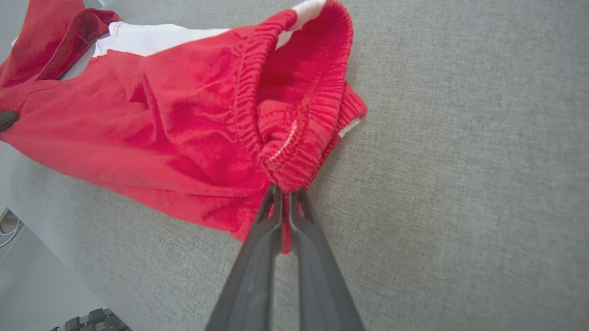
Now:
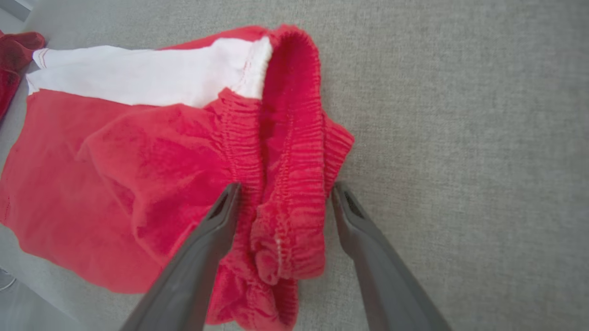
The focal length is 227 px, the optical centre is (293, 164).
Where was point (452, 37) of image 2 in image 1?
[468, 51]
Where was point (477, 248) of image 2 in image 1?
[475, 219]
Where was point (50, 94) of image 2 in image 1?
[117, 53]
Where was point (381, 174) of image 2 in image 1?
[394, 147]
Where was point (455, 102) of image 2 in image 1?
[466, 98]
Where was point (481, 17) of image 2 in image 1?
[494, 40]
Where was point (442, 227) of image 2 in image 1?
[445, 197]
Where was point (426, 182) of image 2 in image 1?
[434, 157]
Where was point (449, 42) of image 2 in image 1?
[466, 55]
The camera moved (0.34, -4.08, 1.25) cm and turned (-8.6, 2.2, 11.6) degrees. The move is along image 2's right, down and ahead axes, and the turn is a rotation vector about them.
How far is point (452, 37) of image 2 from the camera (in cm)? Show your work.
In image 1: (468, 51)
Lens distortion: too large to triangulate
Estimated depth ≈ 10.5 cm
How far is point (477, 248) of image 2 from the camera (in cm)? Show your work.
In image 1: (475, 219)
Lens distortion: too large to triangulate
Estimated depth ≈ 8.9 cm
